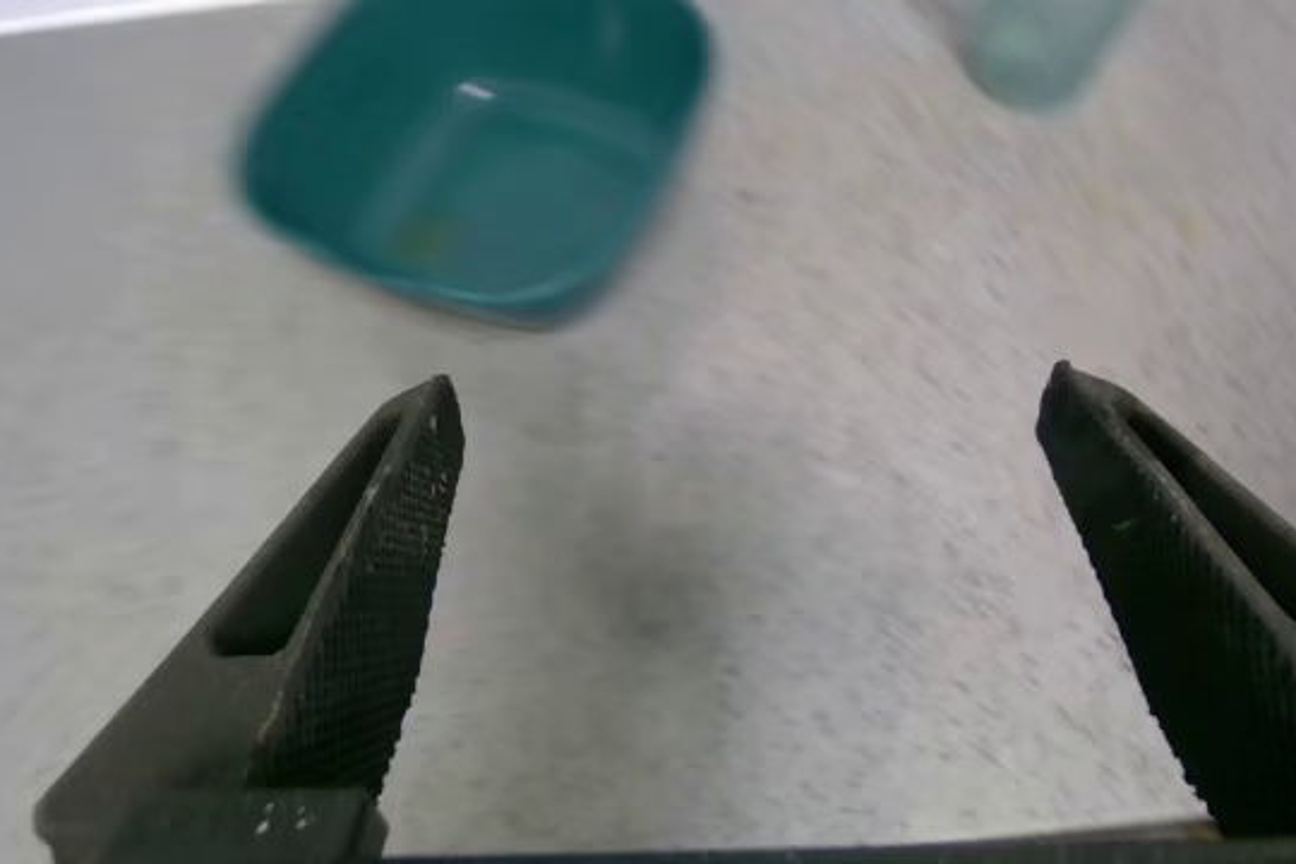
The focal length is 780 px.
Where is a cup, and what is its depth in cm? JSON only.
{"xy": [1042, 49], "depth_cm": 45.3}
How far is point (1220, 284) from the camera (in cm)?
39.8
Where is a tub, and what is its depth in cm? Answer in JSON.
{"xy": [474, 157], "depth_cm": 46.5}
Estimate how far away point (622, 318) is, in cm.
41.6
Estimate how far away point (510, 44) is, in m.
0.455
